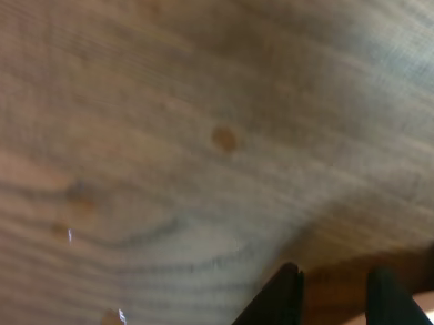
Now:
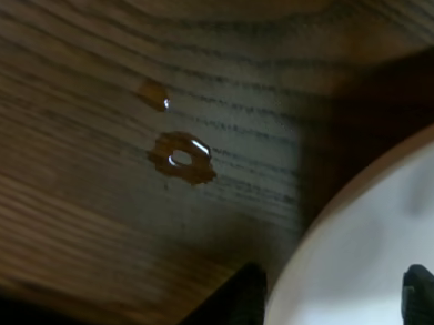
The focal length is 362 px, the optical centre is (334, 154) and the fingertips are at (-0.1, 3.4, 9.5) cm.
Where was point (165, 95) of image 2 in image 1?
[123, 322]
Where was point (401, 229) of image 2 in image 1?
out of view
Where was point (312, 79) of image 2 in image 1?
[238, 297]
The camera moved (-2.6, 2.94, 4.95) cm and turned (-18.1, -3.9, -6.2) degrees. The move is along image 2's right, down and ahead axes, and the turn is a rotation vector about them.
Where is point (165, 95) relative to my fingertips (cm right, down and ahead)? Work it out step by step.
Match in image 1: (123, 322)
Lens distortion: small
Corrected for the turn = (123, 322) rotated by (18.1, 3.9, 6.2) degrees = (160, 175)
Parallax in y = 175 − 95 = 80 px
Pixels from centre = 175 − 154 = 21 px
Depth = (focal length × move down − pixels from centre × move ahead) / parallax = (362 × 2.94 − 21 × 4.95) / 80 = (1064.28 − 103.95) / 80 = 960.33 / 80 = 12.0 cm
Right of the camera = (x − centre x) × depth / focal length = (165 − 334) × 12.0 / 362 = -5.6 cm
Down from the camera = (y − centre y) × depth / focal length = (95 − 154) × 12.0 / 362 = -2.0 cm
Offset = (right, down, depth) − fingertips = (-5.6, -2.0, 12.0) − (-0.1, 3.4, 9.5) = (-5.5, -5.4, 2.5) cm
Between the fingers? no
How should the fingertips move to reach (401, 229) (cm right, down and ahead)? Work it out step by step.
Match in image 1: out of view, so can't triangulate
Estimated depth ≈ 11.6 cm
Right of the camera = (x − centre x) × depth / focal length = (401 − 334) × 11.6 / 362 = 2.1 cm
Down from the camera = (y − centre y) × depth / focal length = (229 − 154) × 11.6 / 362 = 2.4 cm
Offset = (right, down, depth) − fingertips = (2.1, 2.4, 11.6) − (-0.1, 3.4, 9.5) = (2.2, -1.0, 2.1) cm
Between the fingers? no
